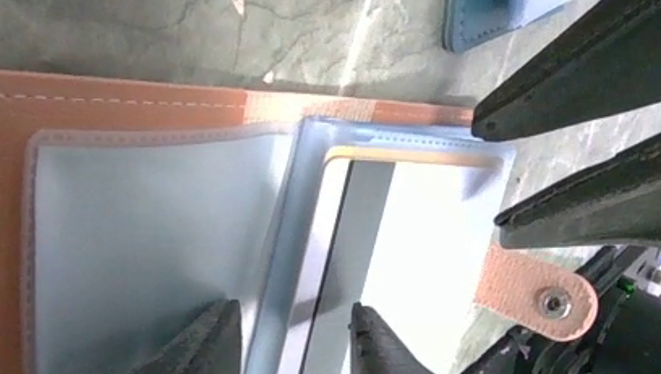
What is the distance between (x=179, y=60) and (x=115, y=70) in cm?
1.2

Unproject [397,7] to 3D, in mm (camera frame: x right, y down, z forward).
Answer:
(15, -41, 163)

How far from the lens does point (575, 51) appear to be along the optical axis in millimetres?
145

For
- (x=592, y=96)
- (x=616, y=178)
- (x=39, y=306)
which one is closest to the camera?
(x=39, y=306)

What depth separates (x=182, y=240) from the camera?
127 mm

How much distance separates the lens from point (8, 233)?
0.102m

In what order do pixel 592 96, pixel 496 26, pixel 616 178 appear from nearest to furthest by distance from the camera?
pixel 616 178
pixel 592 96
pixel 496 26

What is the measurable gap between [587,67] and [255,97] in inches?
2.72

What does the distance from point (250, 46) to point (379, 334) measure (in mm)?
58

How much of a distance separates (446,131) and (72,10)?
97 millimetres

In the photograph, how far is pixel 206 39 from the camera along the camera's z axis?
0.403 feet

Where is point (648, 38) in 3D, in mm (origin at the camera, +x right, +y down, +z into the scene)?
(63, -29, 141)

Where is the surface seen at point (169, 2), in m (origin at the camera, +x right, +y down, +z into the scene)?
(-0.026, -0.029, 0.114)

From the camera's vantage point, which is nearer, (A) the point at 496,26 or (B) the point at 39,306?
(B) the point at 39,306

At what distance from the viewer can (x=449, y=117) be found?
19.6 cm

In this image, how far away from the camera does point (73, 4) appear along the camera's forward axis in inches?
4.00

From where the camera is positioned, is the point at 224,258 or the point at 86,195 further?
the point at 224,258

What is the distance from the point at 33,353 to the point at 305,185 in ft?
0.201

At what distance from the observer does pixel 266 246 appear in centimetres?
14.7

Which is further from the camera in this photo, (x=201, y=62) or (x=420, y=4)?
(x=420, y=4)

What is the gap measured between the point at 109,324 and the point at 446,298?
11.2cm

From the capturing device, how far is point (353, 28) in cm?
15.3

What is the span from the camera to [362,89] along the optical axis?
16.2cm
